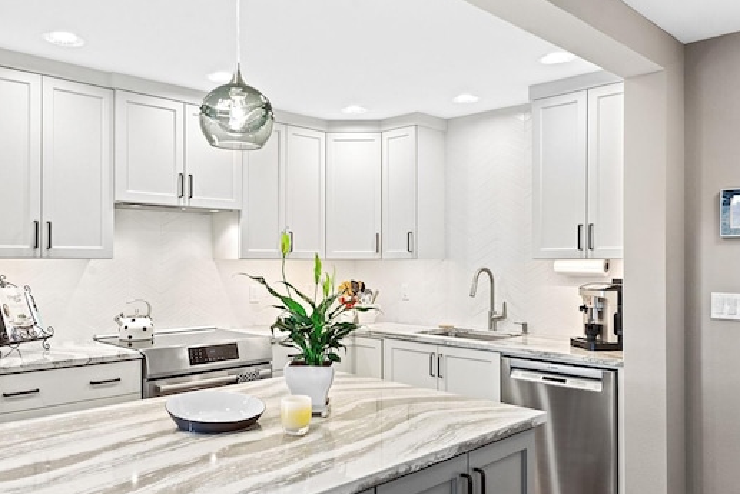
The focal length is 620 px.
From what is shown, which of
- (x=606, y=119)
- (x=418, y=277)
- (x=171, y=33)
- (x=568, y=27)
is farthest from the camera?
(x=418, y=277)

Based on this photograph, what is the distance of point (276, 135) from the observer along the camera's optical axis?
4.29 m

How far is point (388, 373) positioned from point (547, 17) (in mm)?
2641

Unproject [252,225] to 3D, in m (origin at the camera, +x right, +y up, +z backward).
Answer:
(-0.79, 0.14, -4.16)

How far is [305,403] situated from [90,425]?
68cm

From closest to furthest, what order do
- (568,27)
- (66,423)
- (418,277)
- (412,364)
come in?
(66,423) < (568,27) < (412,364) < (418,277)

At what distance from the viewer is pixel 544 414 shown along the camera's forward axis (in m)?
2.19

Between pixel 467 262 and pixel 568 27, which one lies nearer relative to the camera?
pixel 568 27

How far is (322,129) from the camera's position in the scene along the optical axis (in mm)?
4607

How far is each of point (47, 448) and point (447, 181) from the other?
3470mm

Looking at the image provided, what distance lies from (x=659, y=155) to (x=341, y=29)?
1.55 metres

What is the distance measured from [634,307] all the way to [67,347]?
296cm

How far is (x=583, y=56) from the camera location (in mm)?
2643

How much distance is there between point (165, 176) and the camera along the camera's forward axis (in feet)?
12.1

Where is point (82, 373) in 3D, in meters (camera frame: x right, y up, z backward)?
(-1.44, -0.63, -3.07)

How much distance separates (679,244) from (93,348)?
9.94ft

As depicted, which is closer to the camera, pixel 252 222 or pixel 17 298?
pixel 17 298

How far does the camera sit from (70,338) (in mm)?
3593

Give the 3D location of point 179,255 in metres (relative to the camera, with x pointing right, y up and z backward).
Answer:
(-1.28, -0.06, -4.14)

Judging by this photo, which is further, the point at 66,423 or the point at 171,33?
the point at 171,33

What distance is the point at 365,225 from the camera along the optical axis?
4586mm

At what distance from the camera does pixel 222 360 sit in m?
3.67

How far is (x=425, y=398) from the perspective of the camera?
7.64 feet
